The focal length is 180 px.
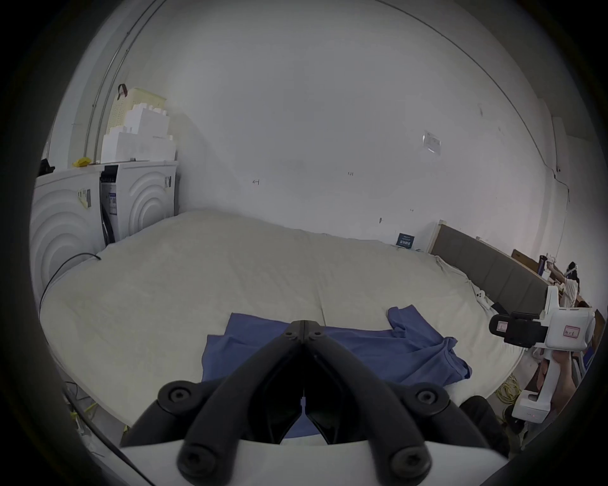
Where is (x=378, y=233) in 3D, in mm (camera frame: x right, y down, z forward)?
(604, -81, 1388)

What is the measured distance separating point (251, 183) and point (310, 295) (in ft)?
3.14

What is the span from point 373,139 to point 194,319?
1.45m

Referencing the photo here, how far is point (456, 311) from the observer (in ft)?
1.91

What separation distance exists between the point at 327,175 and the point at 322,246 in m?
0.54

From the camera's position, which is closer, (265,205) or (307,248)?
(307,248)

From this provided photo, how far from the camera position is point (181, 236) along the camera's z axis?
68.7 centimetres

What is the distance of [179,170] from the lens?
1.10m

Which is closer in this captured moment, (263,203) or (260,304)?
(260,304)

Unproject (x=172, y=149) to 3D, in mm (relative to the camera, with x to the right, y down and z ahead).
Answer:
(-945, -677, 942)

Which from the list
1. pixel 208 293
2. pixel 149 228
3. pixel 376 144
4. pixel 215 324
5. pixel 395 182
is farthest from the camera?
pixel 395 182

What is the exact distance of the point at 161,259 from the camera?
1.642ft

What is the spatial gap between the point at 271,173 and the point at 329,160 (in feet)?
1.37

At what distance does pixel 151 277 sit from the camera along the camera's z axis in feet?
1.35

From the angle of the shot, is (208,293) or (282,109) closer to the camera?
(208,293)

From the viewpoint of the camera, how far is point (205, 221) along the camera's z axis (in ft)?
3.06

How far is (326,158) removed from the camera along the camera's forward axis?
3.823ft

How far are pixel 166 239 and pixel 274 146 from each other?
35.38 inches

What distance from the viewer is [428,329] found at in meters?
0.46

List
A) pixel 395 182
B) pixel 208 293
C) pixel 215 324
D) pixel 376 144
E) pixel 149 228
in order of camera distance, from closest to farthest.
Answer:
1. pixel 215 324
2. pixel 208 293
3. pixel 149 228
4. pixel 376 144
5. pixel 395 182

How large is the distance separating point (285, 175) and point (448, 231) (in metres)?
1.40

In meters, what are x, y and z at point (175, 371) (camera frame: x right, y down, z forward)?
(-0.239, 0.237, 0.218)

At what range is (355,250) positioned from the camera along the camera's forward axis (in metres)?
1.04
